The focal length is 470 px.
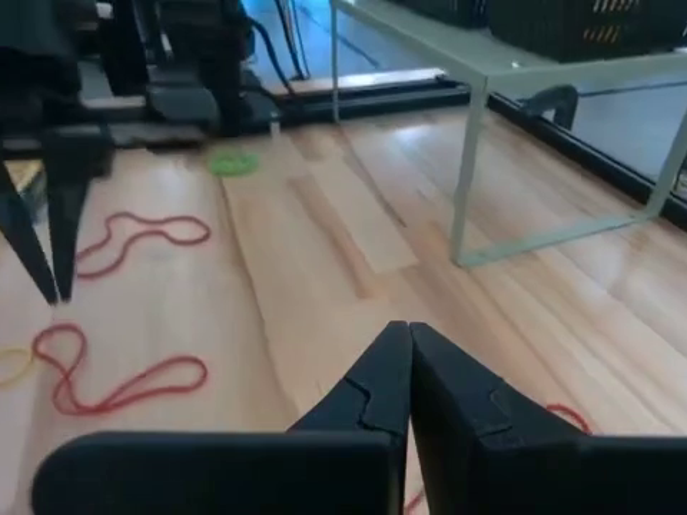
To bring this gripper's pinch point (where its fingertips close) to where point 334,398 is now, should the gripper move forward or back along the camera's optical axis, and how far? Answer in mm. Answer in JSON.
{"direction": "back", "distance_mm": 41}

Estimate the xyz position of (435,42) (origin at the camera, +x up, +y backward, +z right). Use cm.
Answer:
(16.3, -34.8, 7.0)

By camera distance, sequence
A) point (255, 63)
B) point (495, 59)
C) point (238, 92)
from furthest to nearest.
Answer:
point (255, 63) > point (238, 92) > point (495, 59)

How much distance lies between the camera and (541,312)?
331 millimetres

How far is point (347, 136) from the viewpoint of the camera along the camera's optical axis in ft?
1.906

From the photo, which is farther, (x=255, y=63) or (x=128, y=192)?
(x=255, y=63)

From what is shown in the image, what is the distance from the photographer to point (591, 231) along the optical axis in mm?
410

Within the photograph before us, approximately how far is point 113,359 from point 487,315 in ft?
0.831

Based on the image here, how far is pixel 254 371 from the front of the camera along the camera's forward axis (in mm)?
295

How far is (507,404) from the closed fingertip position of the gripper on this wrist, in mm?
44

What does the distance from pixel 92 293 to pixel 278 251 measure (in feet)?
0.466

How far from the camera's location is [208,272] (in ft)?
1.226

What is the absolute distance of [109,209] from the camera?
452mm

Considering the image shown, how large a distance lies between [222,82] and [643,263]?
0.478 meters

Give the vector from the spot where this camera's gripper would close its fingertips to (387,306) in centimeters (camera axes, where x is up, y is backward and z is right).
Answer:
(-1.7, -23.0, 1.5)

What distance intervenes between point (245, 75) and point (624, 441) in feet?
2.061

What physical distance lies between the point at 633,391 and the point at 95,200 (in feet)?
1.578

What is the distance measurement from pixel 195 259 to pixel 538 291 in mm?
275

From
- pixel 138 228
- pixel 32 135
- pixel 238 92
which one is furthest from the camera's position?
pixel 238 92

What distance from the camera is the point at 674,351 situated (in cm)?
29.9

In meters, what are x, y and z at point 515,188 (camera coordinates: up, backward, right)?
(0.073, -0.477, 0.181)

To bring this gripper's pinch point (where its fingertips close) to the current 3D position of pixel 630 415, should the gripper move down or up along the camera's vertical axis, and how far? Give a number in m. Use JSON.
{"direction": "down", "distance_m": 0.074}

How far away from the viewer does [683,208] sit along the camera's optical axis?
411 millimetres

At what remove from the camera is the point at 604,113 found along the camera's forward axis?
9.548 feet

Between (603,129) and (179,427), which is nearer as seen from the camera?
(179,427)

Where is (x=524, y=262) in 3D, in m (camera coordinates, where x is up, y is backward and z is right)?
(-0.004, -0.378, 0.151)

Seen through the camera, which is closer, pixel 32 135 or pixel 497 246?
pixel 32 135
